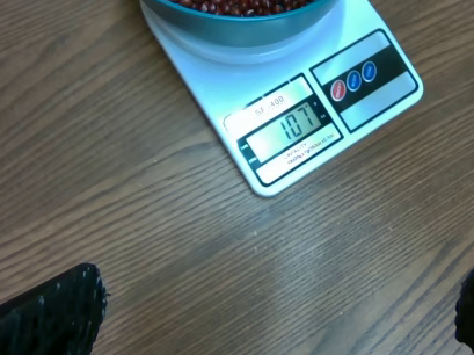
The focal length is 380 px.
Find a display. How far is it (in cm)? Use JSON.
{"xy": [296, 123], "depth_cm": 26.6}
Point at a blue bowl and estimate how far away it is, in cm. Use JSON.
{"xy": [242, 31], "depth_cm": 20.7}
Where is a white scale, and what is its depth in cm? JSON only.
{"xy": [296, 95], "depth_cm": 26.8}
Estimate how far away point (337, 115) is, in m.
0.272
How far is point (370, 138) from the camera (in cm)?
28.8
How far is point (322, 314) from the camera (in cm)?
25.6
